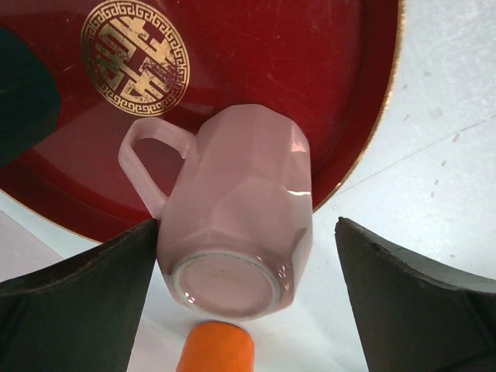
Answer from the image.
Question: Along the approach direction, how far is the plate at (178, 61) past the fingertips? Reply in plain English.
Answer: Along the tool axis, the plate sits beyond the tool tip by 9.9 centimetres.

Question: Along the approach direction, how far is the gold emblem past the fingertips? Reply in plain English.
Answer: Along the tool axis, the gold emblem sits beyond the tool tip by 10.3 centimetres.

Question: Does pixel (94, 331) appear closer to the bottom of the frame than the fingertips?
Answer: Yep.

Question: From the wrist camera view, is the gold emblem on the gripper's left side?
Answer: Yep.

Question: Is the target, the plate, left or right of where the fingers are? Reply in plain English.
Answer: The plate lies to the gripper's left.

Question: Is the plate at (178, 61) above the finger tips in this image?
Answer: Yep.

